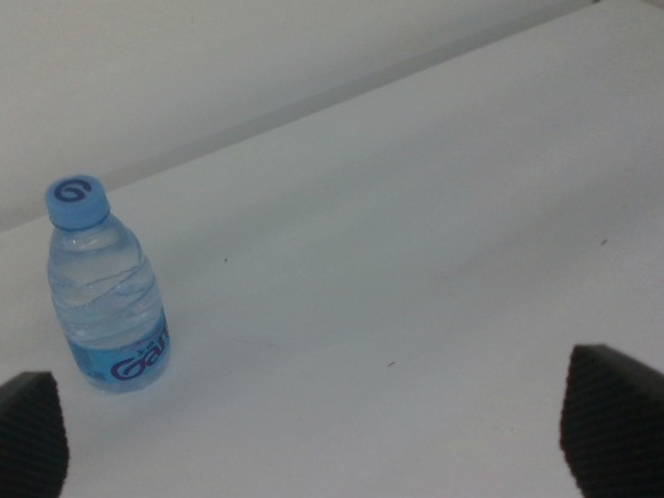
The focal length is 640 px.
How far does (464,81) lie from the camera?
28.88 inches

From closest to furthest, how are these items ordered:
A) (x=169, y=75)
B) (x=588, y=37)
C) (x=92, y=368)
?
(x=92, y=368) < (x=169, y=75) < (x=588, y=37)

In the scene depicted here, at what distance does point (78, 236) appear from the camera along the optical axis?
13.72 inches

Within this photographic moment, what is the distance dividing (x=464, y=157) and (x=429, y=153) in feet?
0.113

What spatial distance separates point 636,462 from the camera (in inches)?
3.19

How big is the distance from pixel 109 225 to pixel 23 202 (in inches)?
11.95

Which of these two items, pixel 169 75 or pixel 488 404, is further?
pixel 169 75

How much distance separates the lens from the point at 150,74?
607 millimetres

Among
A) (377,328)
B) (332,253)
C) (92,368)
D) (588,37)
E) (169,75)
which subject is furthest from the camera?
(588,37)

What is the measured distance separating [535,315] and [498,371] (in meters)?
0.064

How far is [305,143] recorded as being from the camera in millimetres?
657

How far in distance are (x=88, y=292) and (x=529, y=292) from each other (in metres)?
0.343

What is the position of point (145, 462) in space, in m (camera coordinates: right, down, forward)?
(-0.124, 0.142, 0.420)

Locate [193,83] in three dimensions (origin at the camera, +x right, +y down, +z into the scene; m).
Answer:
(-0.140, -0.168, 0.643)

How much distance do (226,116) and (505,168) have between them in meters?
0.297

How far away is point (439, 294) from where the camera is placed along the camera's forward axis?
52.5cm

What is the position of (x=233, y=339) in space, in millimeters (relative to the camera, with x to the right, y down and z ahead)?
(-76, 70, 490)

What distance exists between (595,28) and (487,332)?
49.7 centimetres

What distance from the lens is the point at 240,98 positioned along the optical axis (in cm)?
68.6

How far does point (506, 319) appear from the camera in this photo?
0.510m

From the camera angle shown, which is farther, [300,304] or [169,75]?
[169,75]

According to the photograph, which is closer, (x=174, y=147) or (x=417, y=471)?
(x=417, y=471)

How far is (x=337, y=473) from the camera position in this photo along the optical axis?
420 mm
